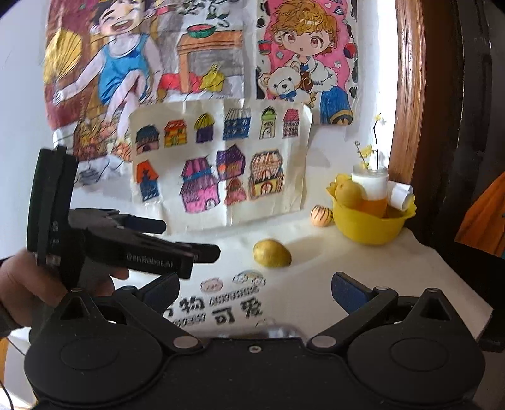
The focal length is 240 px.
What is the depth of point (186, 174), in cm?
43.0
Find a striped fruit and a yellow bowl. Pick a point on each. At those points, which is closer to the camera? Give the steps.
Striped fruit: pixel (321, 215), depth ≈ 53.2 cm
Yellow bowl: pixel (363, 228), depth ≈ 44.2 cm
Depths: 44.2 < 53.2
Closer to the camera: yellow bowl
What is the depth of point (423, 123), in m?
0.410
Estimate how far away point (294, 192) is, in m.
0.542
